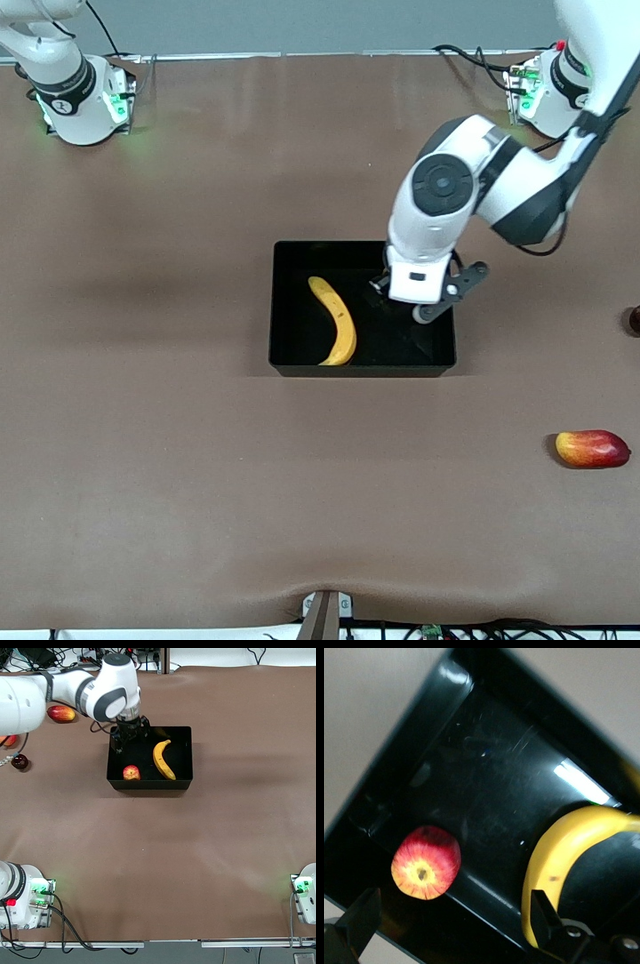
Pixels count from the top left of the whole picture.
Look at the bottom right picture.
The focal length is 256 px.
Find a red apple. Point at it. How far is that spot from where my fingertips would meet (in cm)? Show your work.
Where the fingertips would meet: pixel (455, 905), depth ~ 16.4 cm
Red apple: pixel (426, 862), depth ~ 23.7 cm
Ahead = object depth - fingertip depth = 23.7 - 16.4 = 7.3 cm
Right of the fingertips ~ -3.2 cm
Down from the fingertips ~ -1.2 cm
Straight-line distance = sqrt(ahead**2 + right**2 + down**2) = sqrt(7.3**2 + (-3.2)**2 + (-1.2)**2) = 8.1 cm
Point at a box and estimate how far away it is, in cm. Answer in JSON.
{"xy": [456, 733], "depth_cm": 26.9}
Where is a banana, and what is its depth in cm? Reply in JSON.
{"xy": [567, 858], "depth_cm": 25.1}
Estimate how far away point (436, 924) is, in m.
0.273
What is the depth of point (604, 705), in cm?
25.4
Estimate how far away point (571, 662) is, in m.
0.247
